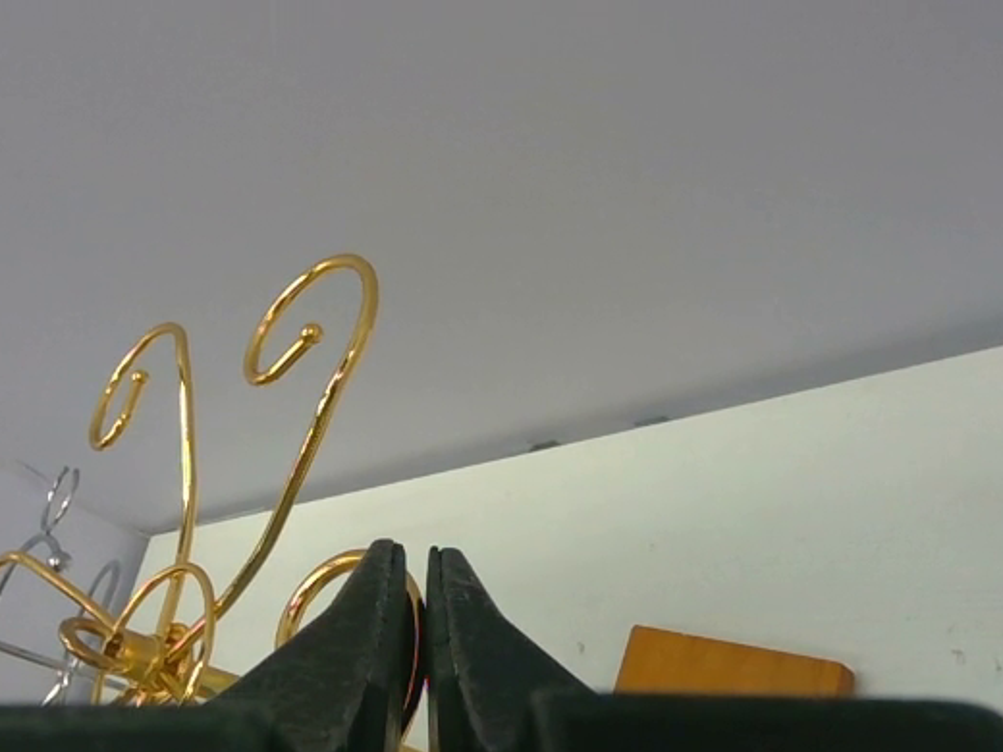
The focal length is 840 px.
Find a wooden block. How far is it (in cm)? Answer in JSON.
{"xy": [674, 662], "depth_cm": 46.1}
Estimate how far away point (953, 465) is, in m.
0.432
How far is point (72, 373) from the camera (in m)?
0.684
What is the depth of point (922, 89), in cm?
33.9
